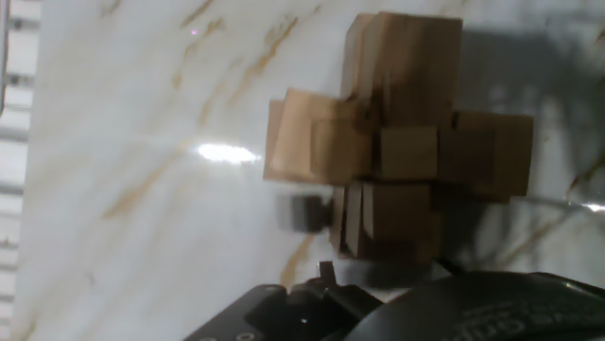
- How far is point (251,199) located from point (150,127)? Report lengths in centimeters. A rough figure will do.
= 10
- From this vantage point, how far off is point (12,20)? Report lengths in centimeters. A rough figure will do.
= 33
- what depth is point (181,216) at
Report lengths in centimeters. A rough figure will do.
= 35
- Give me the range from the camera to point (251,199). Report lengths in centimeters. A rough figure will do.
= 36
